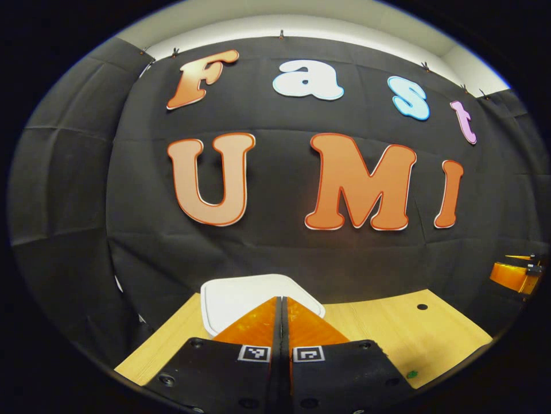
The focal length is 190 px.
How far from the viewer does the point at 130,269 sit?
592 mm

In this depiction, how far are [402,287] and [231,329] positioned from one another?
0.919 m

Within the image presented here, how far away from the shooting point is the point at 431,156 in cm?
48.8

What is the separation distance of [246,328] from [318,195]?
0.493 meters

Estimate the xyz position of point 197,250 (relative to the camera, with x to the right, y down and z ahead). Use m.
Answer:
(-0.300, 0.188, 0.645)

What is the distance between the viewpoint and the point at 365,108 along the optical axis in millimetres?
497

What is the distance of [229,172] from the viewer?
0.540 m

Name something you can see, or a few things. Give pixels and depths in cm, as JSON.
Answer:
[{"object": "counter", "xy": [400, 328], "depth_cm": 43.1}]

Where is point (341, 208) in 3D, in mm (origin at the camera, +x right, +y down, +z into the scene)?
(204, 4, 548)

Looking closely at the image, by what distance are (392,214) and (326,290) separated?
0.426m

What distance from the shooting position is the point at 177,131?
54.6 centimetres

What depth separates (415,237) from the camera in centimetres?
56.2

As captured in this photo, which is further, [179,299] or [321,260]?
[179,299]

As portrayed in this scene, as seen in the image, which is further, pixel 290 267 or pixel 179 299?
pixel 179 299

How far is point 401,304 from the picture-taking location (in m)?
0.592

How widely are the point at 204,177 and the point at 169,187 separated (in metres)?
0.164

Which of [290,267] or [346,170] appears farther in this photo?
[290,267]

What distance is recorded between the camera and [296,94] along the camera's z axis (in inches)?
19.90
